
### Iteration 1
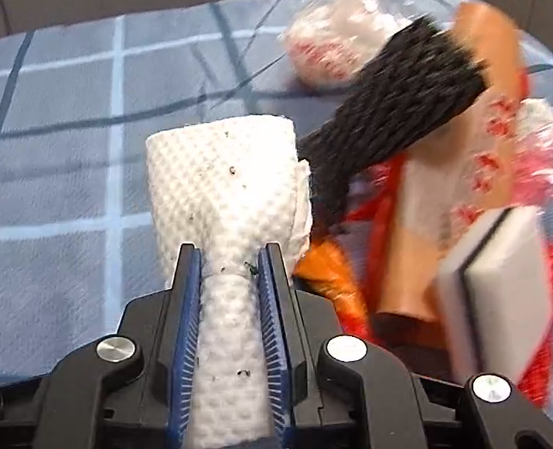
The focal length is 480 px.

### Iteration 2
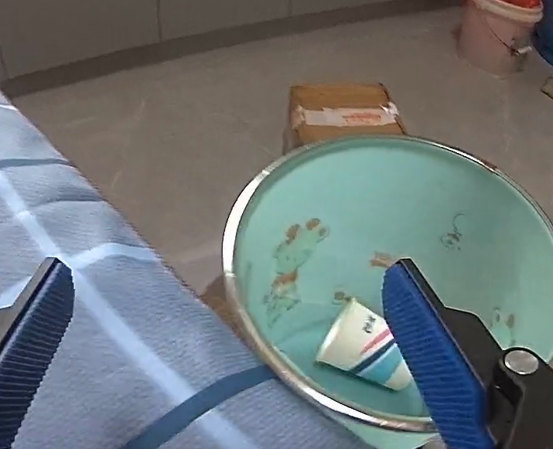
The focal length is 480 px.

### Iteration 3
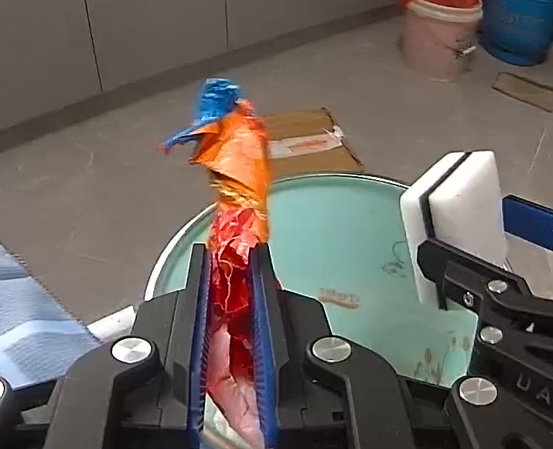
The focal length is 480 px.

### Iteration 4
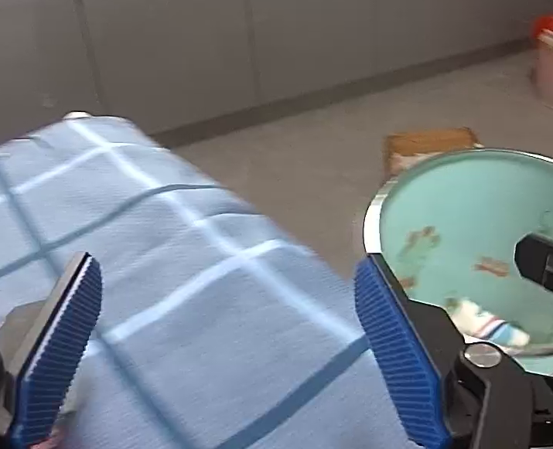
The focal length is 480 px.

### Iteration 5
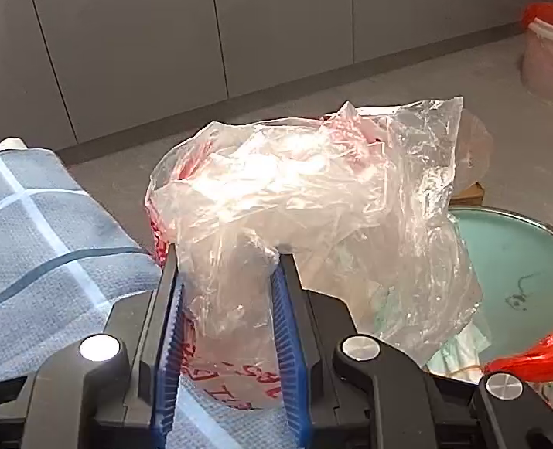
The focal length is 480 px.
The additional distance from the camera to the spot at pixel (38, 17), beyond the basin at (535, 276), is 56.0 cm.
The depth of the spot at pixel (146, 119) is 119.3 cm.
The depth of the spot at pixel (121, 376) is 7.7 cm.
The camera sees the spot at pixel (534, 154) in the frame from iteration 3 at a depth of 116.0 cm.
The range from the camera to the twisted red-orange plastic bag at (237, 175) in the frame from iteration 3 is 17.6 cm.
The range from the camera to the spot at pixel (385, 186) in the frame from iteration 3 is 33.2 cm.
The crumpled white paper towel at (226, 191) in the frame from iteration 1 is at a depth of 13.9 cm.
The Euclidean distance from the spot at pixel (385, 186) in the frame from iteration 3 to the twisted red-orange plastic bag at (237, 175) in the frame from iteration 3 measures 18.1 cm.
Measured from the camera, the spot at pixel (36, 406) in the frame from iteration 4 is 7.2 cm away.
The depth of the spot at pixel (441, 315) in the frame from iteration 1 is 17.8 cm.
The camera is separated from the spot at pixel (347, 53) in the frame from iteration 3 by 150.8 cm.
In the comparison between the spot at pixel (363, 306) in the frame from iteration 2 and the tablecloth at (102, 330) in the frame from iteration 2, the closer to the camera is the tablecloth at (102, 330) in the frame from iteration 2.
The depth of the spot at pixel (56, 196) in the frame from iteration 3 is 101.0 cm.
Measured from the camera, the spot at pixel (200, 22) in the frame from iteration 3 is 122.3 cm away.
